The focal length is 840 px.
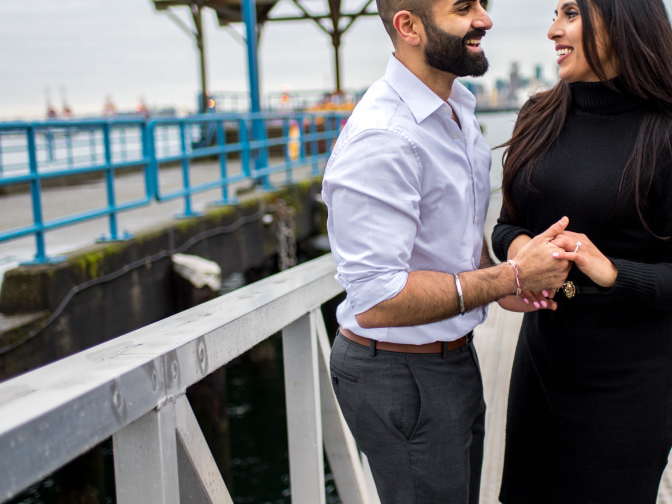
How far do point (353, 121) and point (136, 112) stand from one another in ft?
93.3

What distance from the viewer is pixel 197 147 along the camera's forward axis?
19.5 meters

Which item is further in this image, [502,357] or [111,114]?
[111,114]

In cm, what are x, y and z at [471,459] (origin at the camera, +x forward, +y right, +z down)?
(197, 32, 49)

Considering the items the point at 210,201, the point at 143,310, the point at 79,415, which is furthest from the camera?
the point at 210,201

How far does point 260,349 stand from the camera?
9.25 metres

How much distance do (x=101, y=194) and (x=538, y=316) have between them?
1130 centimetres

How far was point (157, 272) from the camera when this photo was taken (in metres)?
7.46

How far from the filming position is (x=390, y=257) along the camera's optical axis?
63.5 inches

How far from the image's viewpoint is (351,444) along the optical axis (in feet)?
8.77

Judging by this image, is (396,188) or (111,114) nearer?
(396,188)

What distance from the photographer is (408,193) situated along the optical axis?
5.43ft

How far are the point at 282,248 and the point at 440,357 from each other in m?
9.06

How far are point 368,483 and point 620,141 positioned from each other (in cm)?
193

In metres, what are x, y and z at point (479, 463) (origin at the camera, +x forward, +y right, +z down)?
(2.02, 0.35, 0.51)

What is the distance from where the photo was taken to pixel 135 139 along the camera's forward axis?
14999 millimetres

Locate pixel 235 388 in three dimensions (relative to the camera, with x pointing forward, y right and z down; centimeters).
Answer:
(915, -105, 145)

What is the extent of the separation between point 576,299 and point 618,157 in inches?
14.0

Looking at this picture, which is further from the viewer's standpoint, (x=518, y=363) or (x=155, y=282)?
(x=155, y=282)

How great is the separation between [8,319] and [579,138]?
4315mm

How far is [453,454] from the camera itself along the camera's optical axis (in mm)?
1822

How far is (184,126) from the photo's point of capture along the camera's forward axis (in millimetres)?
8803

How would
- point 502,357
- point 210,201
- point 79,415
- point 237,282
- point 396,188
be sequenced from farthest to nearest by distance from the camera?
point 237,282 → point 210,201 → point 502,357 → point 396,188 → point 79,415
